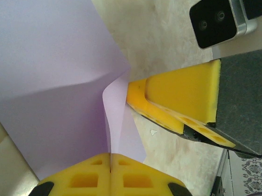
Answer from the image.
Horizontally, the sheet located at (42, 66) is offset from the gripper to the left.
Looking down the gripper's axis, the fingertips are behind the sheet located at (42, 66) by 3 cm.
